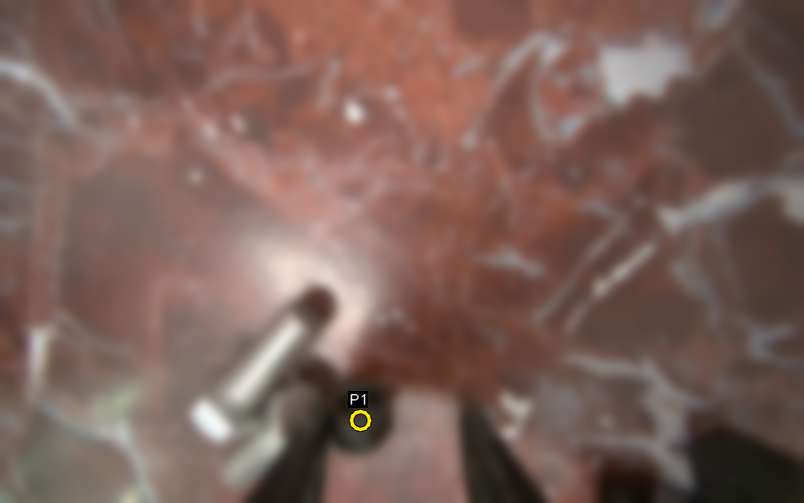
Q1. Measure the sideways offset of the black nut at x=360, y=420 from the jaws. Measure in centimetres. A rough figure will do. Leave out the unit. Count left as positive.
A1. 1

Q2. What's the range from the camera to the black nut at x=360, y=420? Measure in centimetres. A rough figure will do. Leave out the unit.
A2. 9

